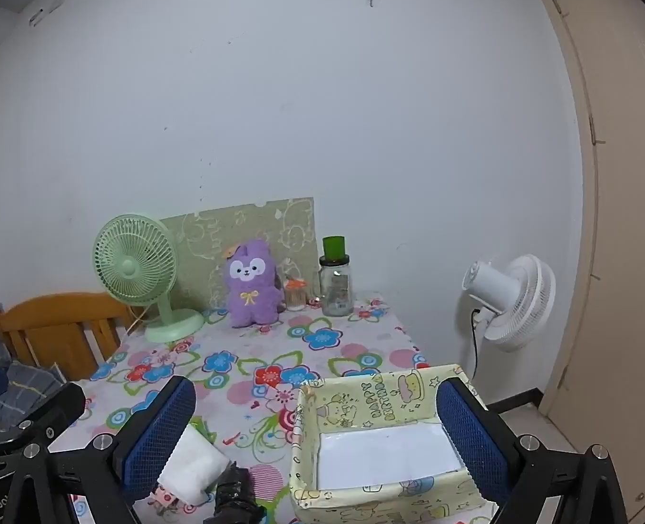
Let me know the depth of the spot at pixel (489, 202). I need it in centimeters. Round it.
81 centimeters from the camera.
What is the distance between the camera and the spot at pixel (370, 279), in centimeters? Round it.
It's roughly 84 centimeters from the lens.
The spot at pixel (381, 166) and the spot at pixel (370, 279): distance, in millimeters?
Roughly 322 millimeters in a straight line.
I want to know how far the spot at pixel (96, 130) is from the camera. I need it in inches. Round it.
The spot at pixel (96, 130) sits about 25 inches away.
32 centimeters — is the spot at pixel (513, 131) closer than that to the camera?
no
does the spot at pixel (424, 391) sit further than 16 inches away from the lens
no
